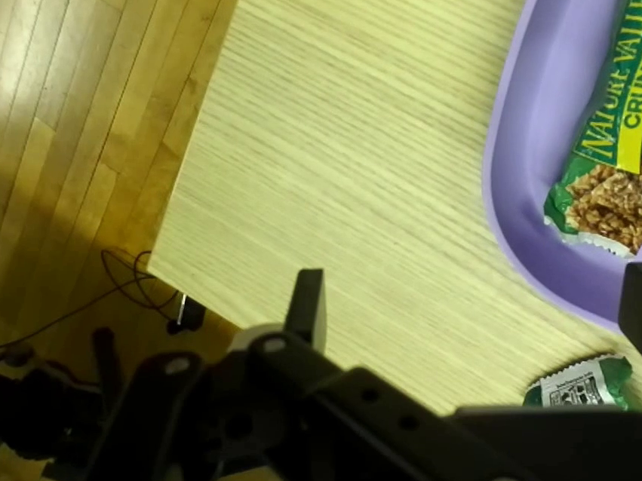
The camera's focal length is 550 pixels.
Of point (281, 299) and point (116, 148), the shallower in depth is point (281, 299).
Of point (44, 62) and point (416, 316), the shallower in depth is point (416, 316).
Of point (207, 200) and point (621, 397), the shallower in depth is point (621, 397).
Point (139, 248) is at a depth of 127.8 cm.
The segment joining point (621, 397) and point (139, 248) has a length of 117.8 cm.
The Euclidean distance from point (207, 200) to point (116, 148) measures 100.9 cm.
